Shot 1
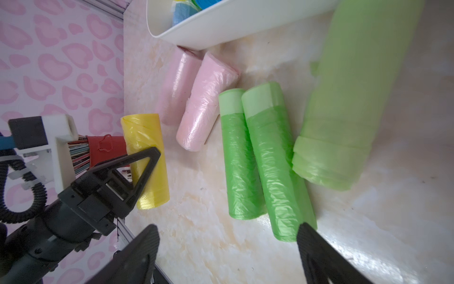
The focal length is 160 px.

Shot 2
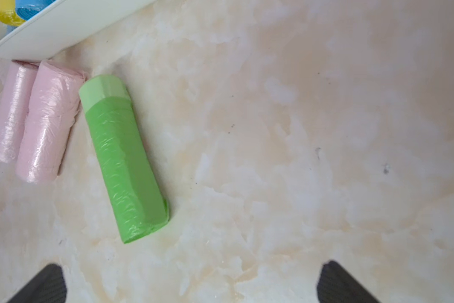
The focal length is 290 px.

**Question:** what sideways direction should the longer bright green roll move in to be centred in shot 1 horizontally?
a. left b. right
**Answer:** a. left

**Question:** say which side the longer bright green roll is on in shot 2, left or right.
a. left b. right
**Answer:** a. left

